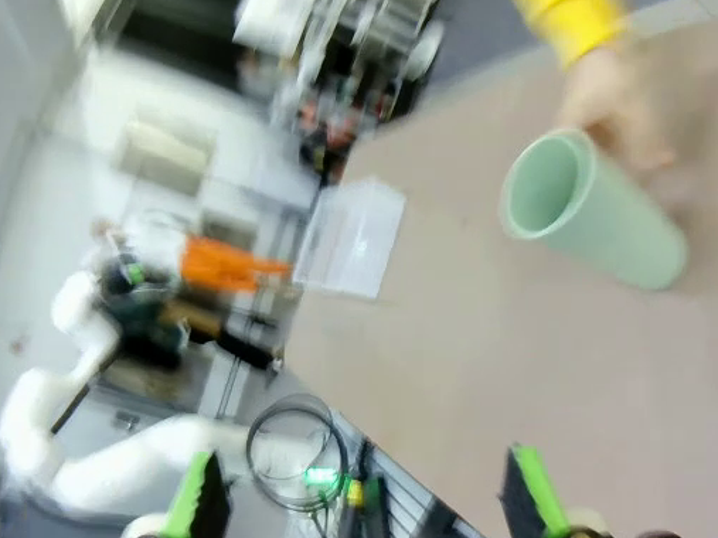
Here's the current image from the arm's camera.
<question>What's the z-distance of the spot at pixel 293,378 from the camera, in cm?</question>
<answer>approx. 353.4cm</answer>
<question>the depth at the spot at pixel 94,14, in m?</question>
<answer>approx. 3.604m</answer>
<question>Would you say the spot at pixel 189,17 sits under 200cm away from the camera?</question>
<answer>no</answer>
